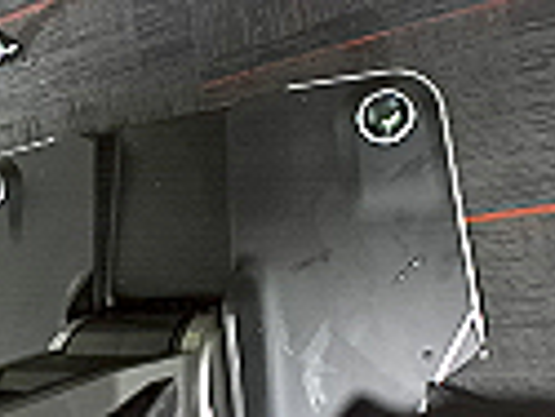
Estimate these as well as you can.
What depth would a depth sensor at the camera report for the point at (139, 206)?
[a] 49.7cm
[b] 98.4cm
[a]

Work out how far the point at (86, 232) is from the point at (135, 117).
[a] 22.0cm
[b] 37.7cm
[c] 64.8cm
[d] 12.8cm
[b]

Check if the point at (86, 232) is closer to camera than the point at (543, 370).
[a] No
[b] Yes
[b]

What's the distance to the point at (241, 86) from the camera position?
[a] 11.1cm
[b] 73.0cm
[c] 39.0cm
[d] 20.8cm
[b]

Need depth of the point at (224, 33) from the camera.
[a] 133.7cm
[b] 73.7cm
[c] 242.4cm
[b]

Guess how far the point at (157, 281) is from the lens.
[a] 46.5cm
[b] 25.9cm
[a]

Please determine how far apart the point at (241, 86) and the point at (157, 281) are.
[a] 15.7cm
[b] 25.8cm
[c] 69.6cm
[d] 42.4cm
[d]

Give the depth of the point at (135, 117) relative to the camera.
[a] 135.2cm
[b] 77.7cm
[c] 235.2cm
[b]

